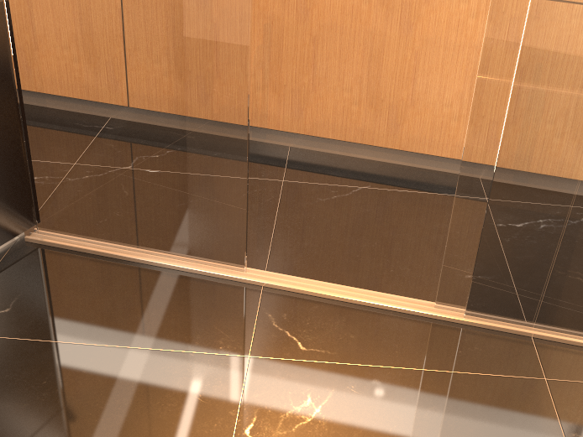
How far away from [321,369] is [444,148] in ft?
5.52

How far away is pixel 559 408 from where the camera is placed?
2317 mm

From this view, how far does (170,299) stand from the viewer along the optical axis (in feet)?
9.01

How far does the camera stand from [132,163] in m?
2.79

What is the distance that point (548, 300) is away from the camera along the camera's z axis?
2.57 m

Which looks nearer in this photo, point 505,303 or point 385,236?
point 505,303

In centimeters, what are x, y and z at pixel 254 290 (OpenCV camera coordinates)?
(-14, 27, 282)

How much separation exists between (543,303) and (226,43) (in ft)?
4.62

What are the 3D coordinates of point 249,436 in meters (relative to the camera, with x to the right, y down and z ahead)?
(-0.12, 0.64, 2.17)

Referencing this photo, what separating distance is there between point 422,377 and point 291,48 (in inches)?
75.4

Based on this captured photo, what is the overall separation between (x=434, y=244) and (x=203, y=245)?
100cm

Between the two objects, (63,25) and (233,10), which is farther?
(63,25)

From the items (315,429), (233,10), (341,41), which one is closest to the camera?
(315,429)

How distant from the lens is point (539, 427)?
224cm

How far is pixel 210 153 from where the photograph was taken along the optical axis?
269cm

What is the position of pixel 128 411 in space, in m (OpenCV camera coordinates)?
(-0.48, 0.58, 2.24)

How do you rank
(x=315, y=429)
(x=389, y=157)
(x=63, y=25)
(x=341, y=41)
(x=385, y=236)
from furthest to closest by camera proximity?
(x=389, y=157), (x=341, y=41), (x=385, y=236), (x=63, y=25), (x=315, y=429)

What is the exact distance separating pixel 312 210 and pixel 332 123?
0.64 m

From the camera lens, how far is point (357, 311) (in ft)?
8.96

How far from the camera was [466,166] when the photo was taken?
245 cm

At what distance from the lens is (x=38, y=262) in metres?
2.92

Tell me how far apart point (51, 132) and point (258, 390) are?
1.25 metres

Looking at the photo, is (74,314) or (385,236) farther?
(385,236)
